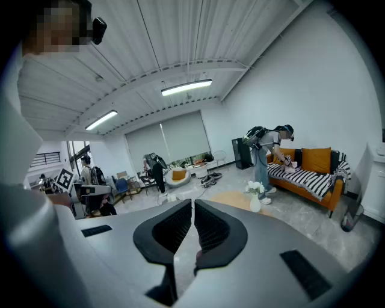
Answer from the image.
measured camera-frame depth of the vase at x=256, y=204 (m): 0.7
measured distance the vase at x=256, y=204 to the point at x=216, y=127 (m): 3.3
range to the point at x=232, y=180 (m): 2.3
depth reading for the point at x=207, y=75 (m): 1.9
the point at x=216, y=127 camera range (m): 3.6
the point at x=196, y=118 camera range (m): 3.7
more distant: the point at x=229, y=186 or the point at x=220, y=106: point at x=220, y=106
